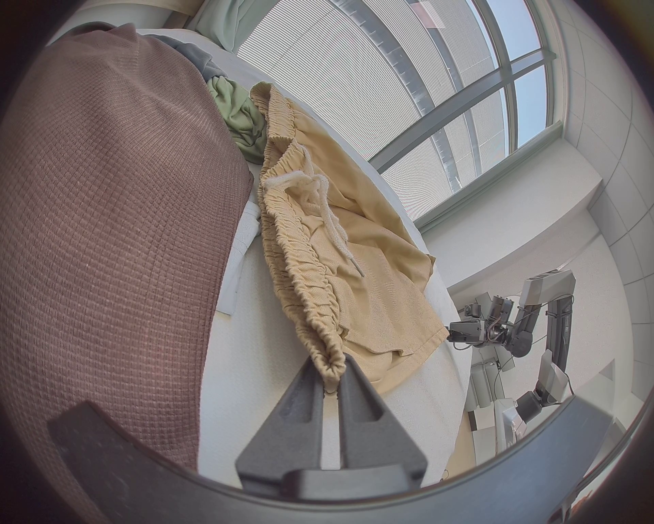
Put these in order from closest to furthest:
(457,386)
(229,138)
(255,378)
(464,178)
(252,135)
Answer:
1. (255,378)
2. (229,138)
3. (252,135)
4. (457,386)
5. (464,178)

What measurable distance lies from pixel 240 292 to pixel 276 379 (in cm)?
5.3

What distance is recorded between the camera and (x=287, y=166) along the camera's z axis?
4.93 inches

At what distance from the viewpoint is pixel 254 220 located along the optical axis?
0.116 meters

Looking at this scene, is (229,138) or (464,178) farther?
(464,178)

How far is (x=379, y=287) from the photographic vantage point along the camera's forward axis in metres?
0.173

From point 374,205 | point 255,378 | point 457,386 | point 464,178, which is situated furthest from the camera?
point 464,178

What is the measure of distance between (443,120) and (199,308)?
1751 mm

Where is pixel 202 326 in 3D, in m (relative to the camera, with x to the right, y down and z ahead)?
(-0.050, 0.026, 0.060)

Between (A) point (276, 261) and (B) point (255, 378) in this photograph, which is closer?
(B) point (255, 378)

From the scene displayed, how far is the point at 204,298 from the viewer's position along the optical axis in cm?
6.4

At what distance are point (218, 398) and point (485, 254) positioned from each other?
2322mm

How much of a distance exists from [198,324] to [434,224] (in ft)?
7.678

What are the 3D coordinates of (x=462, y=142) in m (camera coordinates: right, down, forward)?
(1.273, -1.125, 1.194)

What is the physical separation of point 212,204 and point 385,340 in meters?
0.157

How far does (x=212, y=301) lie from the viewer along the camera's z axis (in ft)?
0.226

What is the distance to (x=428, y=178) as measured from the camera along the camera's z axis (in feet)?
5.036

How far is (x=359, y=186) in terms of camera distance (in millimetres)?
186

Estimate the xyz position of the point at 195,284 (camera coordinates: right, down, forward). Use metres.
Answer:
(-0.053, 0.009, 0.061)

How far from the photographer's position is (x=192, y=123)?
0.258 feet

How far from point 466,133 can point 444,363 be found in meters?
1.922

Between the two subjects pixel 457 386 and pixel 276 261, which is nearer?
pixel 276 261

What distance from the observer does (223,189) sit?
0.093 m
